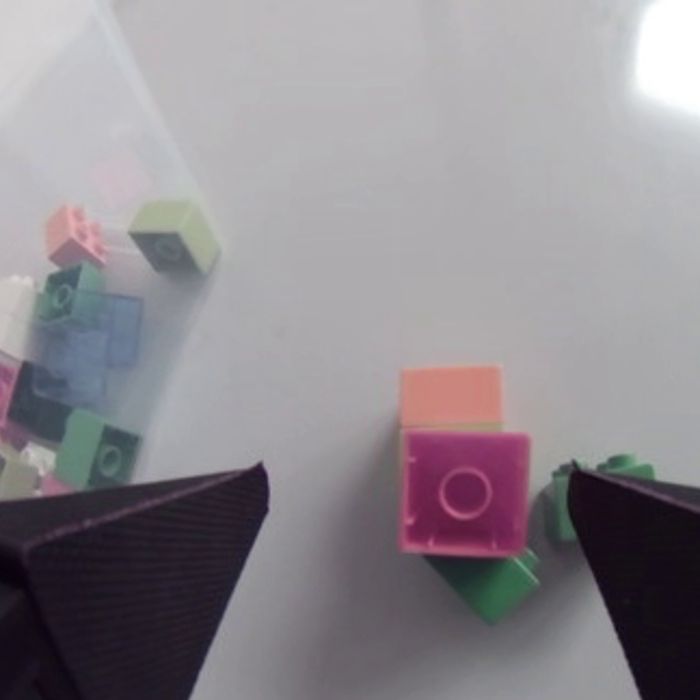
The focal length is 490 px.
Query: Please work out how wide the magenta brick @ <463, 465> is. Report lengths in cm.
Result: 3.1
Query: What's the z-distance of the magenta brick @ <463, 465> from the camera (cm)?
Result: 11.7
Query: What's the range from the camera to the green duplo brick @ <491, 582> (cm)?
Result: 12.5
